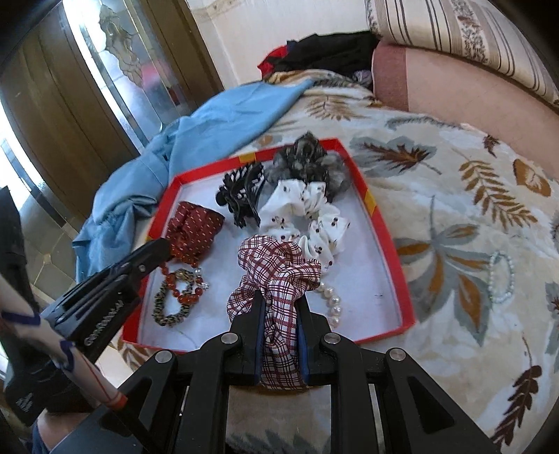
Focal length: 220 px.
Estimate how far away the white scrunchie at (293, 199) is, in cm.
17.8
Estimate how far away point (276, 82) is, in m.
0.56
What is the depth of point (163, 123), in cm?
82.4
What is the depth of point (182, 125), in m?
0.47
